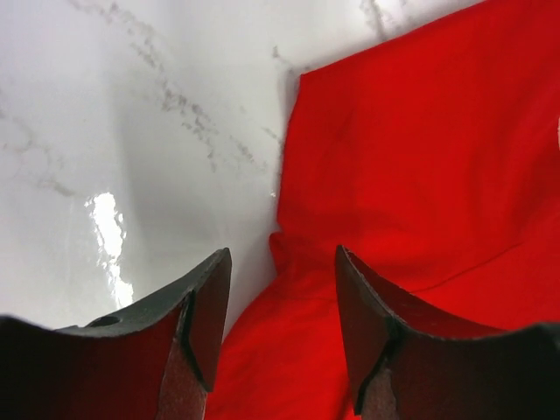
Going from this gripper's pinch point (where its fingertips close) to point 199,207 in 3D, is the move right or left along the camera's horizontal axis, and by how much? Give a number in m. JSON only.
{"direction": "left", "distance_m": 0.036}

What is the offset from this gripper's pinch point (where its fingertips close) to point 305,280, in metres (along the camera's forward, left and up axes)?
(0.026, -0.012, -0.016)

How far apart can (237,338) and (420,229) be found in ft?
0.372

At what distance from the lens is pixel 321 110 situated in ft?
0.509

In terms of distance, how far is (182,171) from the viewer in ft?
0.475

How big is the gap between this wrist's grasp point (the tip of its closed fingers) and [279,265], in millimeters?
22

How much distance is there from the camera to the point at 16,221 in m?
0.130

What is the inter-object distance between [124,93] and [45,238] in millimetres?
65

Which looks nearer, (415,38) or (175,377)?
(175,377)

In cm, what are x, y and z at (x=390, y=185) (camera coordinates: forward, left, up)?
(17.6, -5.4, 1.3)

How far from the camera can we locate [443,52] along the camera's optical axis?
0.538 ft

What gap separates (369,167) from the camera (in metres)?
0.170

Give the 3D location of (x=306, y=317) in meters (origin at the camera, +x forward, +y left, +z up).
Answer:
(0.181, -0.011, -0.056)

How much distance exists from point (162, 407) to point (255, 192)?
100mm

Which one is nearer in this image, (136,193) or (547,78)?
(136,193)

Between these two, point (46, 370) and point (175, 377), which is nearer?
point (46, 370)

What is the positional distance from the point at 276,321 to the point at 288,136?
3.64 inches

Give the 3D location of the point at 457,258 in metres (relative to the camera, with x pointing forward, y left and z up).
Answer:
(0.203, -0.103, -0.028)

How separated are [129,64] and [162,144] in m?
0.032

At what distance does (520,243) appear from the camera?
0.714 feet

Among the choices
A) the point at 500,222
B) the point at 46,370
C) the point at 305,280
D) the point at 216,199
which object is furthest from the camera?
the point at 500,222

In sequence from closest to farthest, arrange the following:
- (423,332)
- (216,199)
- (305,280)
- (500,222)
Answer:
(423,332)
(216,199)
(305,280)
(500,222)

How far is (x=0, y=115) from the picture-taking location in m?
0.120

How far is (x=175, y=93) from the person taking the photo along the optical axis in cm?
13.6

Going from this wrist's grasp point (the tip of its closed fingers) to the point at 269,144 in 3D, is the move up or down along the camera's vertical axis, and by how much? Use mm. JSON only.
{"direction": "up", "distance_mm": 49}

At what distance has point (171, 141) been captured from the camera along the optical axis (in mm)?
140

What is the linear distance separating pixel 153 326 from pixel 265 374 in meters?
0.132
